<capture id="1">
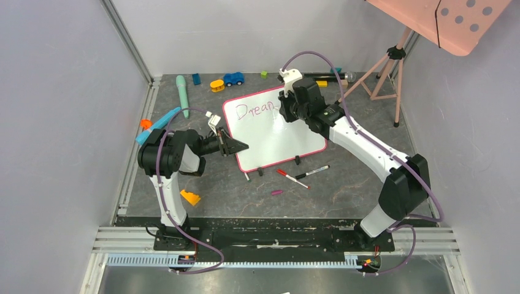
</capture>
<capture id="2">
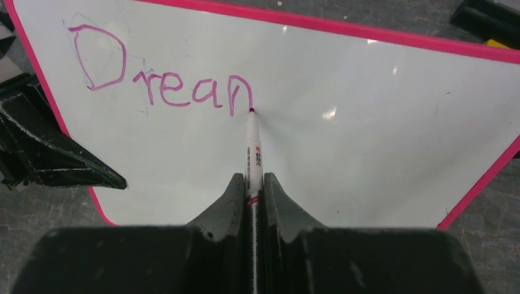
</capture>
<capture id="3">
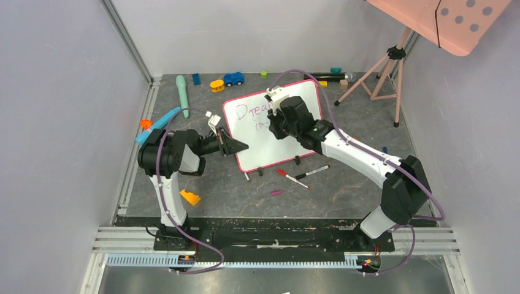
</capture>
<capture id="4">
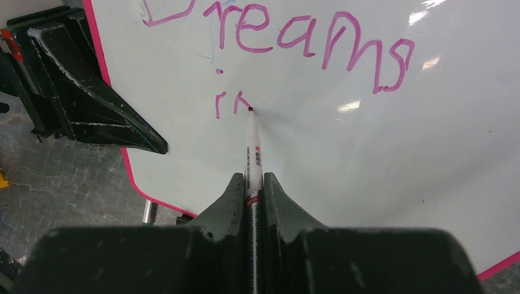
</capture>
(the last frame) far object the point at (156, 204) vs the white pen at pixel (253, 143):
The point at (156, 204)
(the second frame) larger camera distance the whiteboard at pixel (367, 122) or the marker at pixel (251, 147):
The whiteboard
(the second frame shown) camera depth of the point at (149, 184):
266 millimeters
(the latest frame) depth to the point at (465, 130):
155 millimeters
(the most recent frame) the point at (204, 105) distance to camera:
199 millimeters
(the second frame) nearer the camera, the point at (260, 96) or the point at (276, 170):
The point at (260, 96)
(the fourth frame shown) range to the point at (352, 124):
174 millimeters
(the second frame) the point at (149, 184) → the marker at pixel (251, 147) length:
161 millimeters
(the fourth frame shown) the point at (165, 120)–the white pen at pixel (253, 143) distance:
101 millimeters
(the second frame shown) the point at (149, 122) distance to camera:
216 millimeters
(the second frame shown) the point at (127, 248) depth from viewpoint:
33 millimeters
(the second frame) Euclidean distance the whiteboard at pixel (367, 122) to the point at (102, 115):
211 millimeters
